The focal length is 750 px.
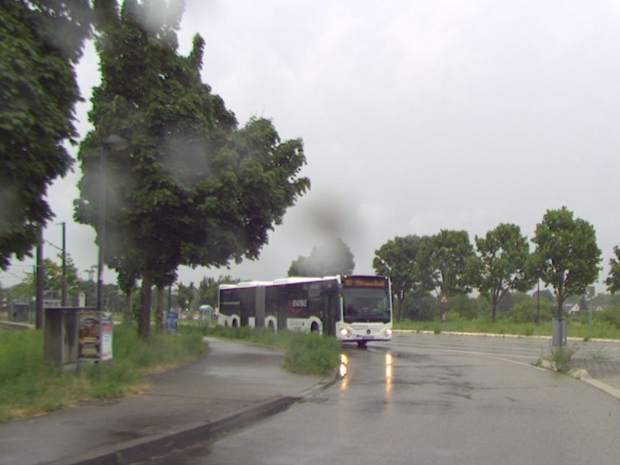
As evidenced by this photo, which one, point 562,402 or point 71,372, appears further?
point 71,372

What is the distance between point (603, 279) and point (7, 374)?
5042 centimetres

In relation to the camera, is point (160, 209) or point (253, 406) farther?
point (160, 209)

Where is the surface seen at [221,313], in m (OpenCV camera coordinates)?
(-5.41, 4.79, 45.96)

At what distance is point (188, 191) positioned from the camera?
19.9 m

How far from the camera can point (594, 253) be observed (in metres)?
60.0

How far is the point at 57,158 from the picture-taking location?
37.1ft

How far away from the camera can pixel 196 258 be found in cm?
2001

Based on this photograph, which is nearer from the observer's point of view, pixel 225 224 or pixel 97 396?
pixel 97 396

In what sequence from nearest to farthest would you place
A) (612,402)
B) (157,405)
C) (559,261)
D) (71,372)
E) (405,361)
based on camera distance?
(157,405), (612,402), (71,372), (405,361), (559,261)

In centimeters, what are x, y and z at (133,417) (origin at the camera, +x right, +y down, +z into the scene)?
(-215, 218, 912)

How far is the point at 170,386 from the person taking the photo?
12.6m

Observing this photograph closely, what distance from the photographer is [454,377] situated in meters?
16.2

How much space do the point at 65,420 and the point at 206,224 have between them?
11.7 metres

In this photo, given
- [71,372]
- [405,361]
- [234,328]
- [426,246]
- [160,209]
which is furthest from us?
[426,246]

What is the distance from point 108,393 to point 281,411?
2.53 metres

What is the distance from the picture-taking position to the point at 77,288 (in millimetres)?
67227

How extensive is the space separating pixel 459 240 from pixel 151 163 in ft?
196

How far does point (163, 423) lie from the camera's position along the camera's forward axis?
28.5 feet

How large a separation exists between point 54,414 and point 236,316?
34159 millimetres

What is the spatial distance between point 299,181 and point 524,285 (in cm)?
4987

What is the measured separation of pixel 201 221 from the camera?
20072 millimetres

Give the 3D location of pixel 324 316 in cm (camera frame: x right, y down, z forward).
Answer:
(65, 350, 3188)
